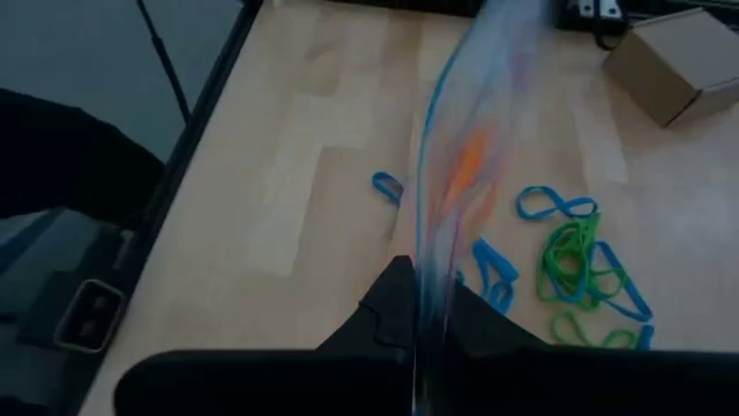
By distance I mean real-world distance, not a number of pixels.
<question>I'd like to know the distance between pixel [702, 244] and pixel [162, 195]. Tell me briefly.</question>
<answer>Roughly 485 mm in a straight line.</answer>
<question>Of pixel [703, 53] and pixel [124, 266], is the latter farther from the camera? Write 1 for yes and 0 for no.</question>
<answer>0</answer>
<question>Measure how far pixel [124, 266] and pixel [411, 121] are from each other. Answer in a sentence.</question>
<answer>I'd say 287 mm.</answer>
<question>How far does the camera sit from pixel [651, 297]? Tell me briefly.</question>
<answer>Looks like 307 mm.</answer>
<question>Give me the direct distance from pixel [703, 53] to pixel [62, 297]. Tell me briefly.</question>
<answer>Just about 594 mm.</answer>
